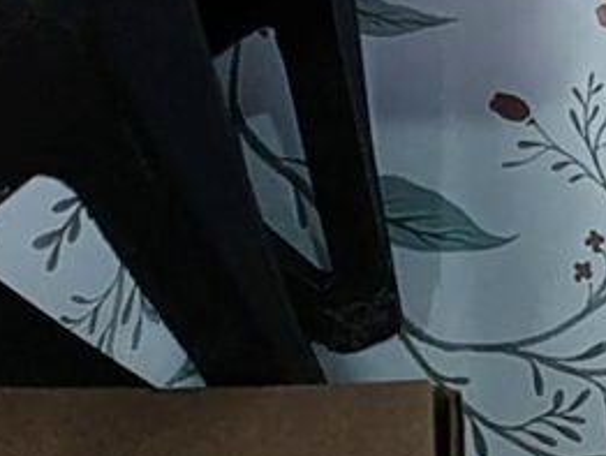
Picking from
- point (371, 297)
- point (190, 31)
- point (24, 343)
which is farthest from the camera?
point (371, 297)

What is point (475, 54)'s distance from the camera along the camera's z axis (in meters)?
0.159

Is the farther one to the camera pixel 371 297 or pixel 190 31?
pixel 371 297

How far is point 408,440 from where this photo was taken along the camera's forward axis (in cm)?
6.6

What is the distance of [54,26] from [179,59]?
0.64 inches

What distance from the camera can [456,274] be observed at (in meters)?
0.150

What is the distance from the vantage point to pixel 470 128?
0.510 feet

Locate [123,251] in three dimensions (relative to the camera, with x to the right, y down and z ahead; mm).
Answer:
(-18, 2, 77)

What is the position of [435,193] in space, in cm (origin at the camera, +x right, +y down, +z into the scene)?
(2.6, -0.7, 15.4)

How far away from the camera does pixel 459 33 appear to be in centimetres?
16.0

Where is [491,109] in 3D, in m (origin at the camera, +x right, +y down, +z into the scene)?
(0.038, -0.024, 0.156)

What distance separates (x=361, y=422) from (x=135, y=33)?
4.0cm

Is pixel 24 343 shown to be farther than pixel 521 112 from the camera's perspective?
No

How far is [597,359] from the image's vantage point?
0.467 feet

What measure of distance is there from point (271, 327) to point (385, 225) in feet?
0.181

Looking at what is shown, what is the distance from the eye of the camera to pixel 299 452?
2.62 inches

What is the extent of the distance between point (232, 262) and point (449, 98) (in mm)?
90

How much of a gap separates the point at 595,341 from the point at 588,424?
16 mm

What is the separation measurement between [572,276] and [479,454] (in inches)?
1.53

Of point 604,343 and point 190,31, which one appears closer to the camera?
point 190,31

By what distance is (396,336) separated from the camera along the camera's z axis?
149mm

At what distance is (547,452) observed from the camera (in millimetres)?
140

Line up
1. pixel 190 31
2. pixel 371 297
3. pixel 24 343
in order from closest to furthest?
pixel 190 31
pixel 24 343
pixel 371 297
